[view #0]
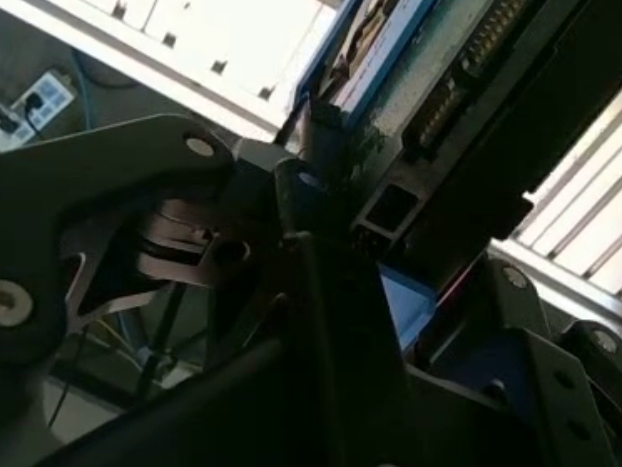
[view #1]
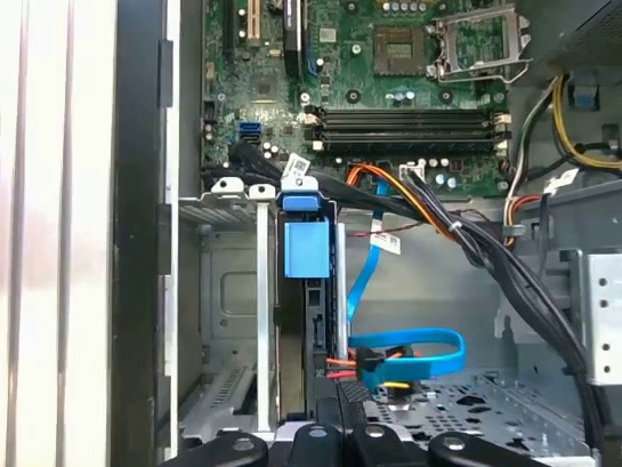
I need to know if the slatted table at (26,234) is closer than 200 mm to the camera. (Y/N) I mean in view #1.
N.

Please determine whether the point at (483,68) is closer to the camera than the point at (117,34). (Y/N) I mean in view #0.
Y.

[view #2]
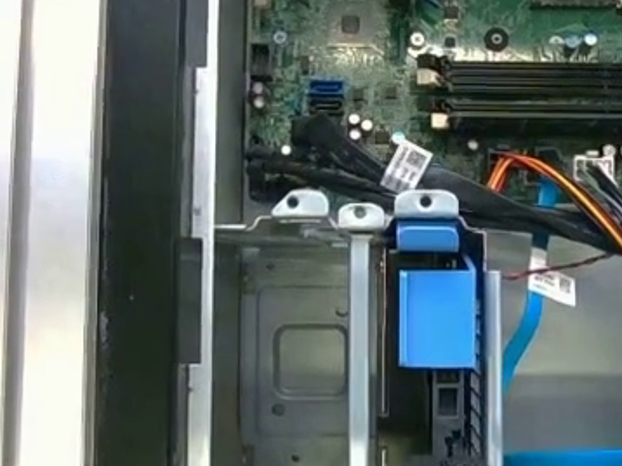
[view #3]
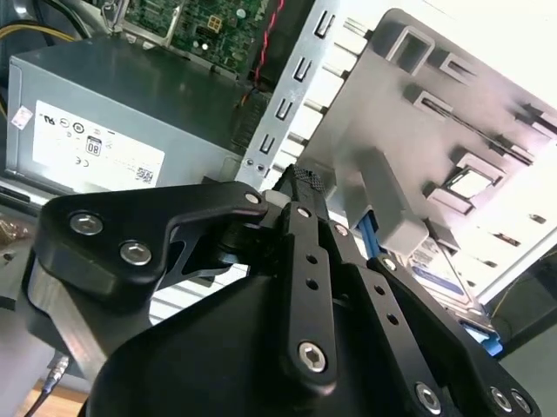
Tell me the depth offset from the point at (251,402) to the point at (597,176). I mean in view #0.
That's about 443 mm.

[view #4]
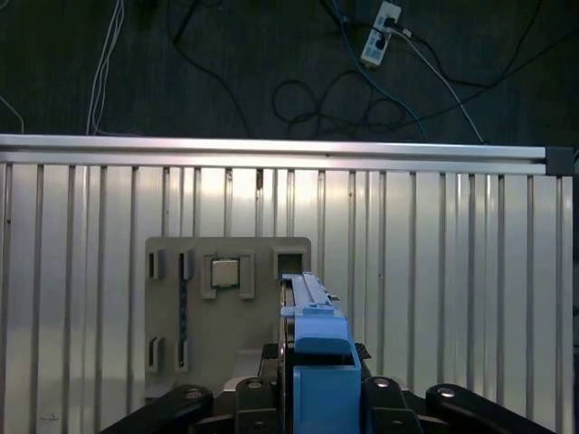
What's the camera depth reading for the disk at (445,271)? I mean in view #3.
I'd estimate 334 mm.

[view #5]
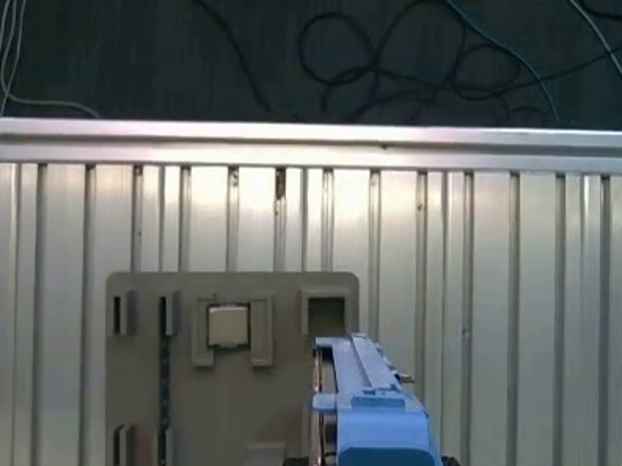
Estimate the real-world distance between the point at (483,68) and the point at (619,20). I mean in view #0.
Close to 21 mm.

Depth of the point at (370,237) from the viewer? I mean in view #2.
It's 189 mm away.

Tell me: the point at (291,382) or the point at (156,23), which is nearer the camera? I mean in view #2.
The nearer one is the point at (156,23).

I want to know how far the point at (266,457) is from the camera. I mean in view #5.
Depth: 481 mm.

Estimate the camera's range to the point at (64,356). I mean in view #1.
About 362 mm.

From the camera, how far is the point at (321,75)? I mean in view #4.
About 1324 mm from the camera.

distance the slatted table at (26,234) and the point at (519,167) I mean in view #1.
Close to 402 mm.

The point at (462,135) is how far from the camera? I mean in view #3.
Depth: 352 mm.

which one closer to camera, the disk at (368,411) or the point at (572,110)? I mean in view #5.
The nearer one is the disk at (368,411).

